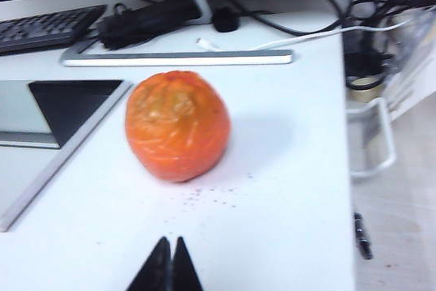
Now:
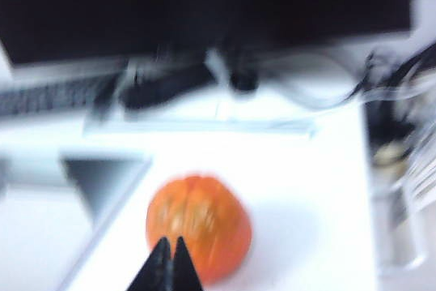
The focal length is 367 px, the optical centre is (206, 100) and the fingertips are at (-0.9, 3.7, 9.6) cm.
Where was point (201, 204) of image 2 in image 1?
[181, 90]
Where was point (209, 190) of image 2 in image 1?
[189, 81]
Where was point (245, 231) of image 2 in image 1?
[225, 124]
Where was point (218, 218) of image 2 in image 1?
[198, 104]
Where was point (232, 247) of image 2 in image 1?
[212, 134]
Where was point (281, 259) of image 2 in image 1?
[258, 159]
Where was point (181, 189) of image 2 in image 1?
[161, 81]
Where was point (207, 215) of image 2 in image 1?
[187, 100]
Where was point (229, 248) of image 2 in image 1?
[208, 134]
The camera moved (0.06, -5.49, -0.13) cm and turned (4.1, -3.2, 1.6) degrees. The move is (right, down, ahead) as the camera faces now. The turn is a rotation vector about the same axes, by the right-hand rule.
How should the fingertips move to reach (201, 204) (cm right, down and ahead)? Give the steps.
Match in image 1: (181, 90)
Lens distortion: small
Corrected for the turn = (181, 90) rotated by (-4.1, 3.2, -1.6) degrees = (202, 117)
Disparity in y = 117 - 204 = -87 px
Pixels from centre = 117 - 100 = 17 px
Depth = (focal length * move down - pixels from centre * move ahead) / disparity = (367 * (-5.49) - 17 * (-0.13)) / (-87) = (-2014.83 - (-2.21)) / (-87) = -2012.62 / (-87) = 23.1 cm
Right of the camera = (x - centre x) * depth / focal length = (201 - 206) * 23.1 / 367 = -0.3 cm
Down from the camera = (y - centre y) * depth / focal length = (204 - 100) * 23.1 / 367 = 6.5 cm
Offset = (right, down, depth) - fingertips = (-0.3, 6.5, 23.1) - (-0.9, 3.7, 9.6) = (0.6, 2.8, 13.5) cm
If I closed now, would that point be between the fingertips? no
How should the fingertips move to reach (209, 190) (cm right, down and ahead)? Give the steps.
Match in image 1: (189, 81)
Lens distortion: small
Corrected for the turn = (189, 81) rotated by (-4.1, 3.2, -1.6) degrees = (209, 107)
Disparity in y = 107 - 190 = -83 px
Pixels from centre = 107 - 100 = 7 px
Depth = (focal length * move down - pixels from centre * move ahead) / disparity = (367 * (-5.49) - 7 * (-0.13)) / (-83) = (-2014.83 - (-0.91)) / (-83) = -2013.92 / (-83) = 24.3 cm
Right of the camera = (x - centre x) * depth / focal length = (209 - 206) * 24.3 / 367 = 0.2 cm
Down from the camera = (y - centre y) * depth / focal length = (190 - 100) * 24.3 / 367 = 6.0 cm
Offset = (right, down, depth) - fingertips = (0.2, 6.0, 24.3) - (-0.9, 3.7, 9.6) = (1.1, 2.3, 14.7) cm
If I closed now, would that point be between the fingertips? no
